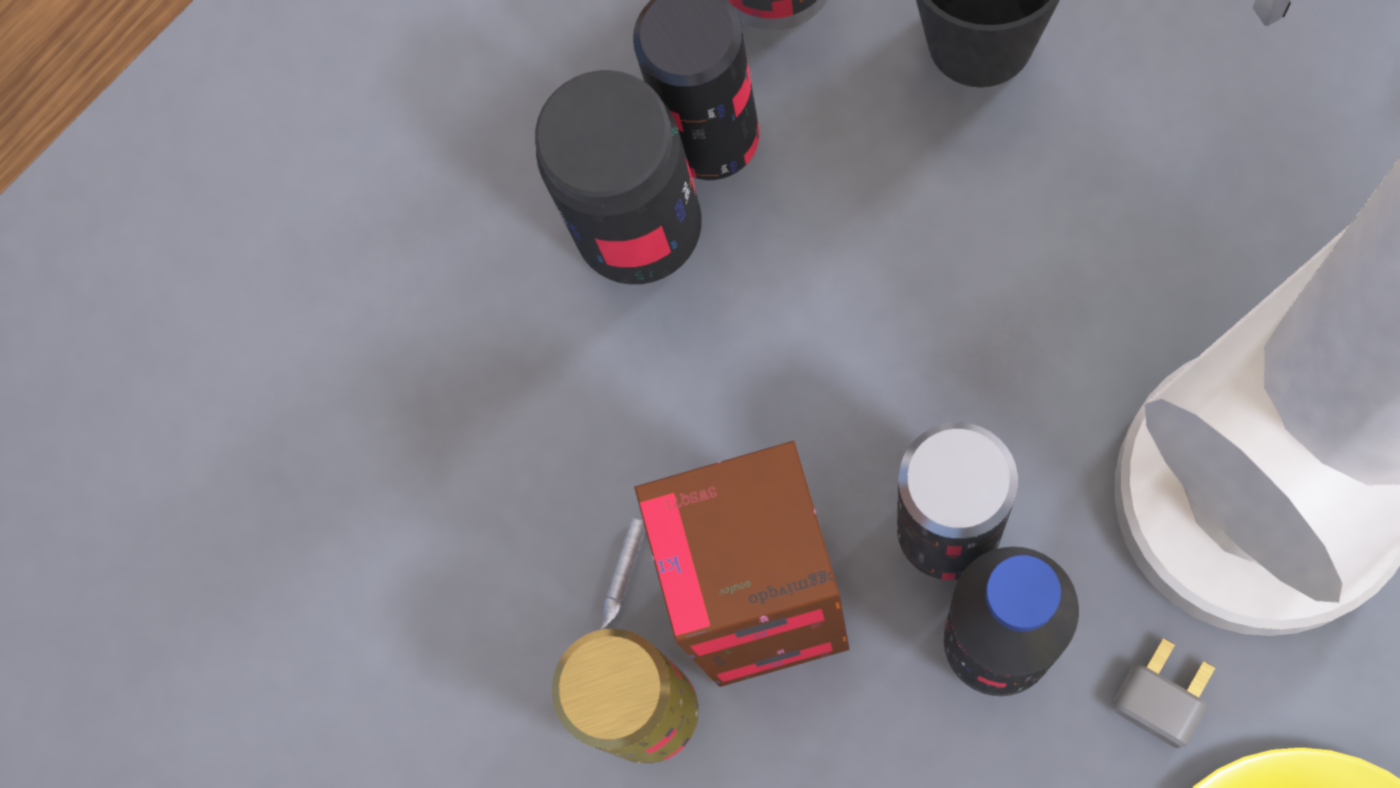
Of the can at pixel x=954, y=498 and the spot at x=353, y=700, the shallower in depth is the can at pixel x=954, y=498.
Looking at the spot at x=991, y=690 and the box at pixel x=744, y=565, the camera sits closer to the box at pixel x=744, y=565.
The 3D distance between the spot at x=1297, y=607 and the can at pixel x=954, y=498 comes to 197 mm.
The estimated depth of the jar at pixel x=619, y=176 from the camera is 863 mm.
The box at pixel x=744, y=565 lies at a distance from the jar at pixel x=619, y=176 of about 216 mm.
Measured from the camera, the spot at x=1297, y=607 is 881 mm away.
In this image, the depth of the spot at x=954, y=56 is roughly 958 mm.
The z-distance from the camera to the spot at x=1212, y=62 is 990 mm.
